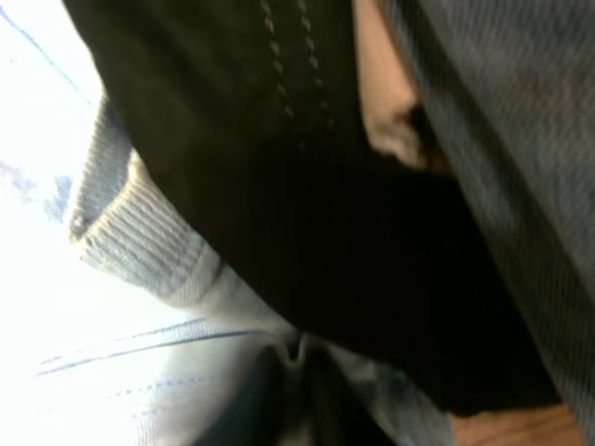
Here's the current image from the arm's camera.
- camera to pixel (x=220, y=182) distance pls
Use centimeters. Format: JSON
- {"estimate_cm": 6.8}
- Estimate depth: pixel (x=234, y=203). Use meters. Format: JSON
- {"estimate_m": 0.068}
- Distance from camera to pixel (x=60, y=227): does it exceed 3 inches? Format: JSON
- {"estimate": true}
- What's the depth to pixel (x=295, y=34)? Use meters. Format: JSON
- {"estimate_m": 0.063}
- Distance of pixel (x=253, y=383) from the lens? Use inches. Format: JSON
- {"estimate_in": 2.8}
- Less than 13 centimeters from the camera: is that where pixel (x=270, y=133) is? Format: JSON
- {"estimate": true}
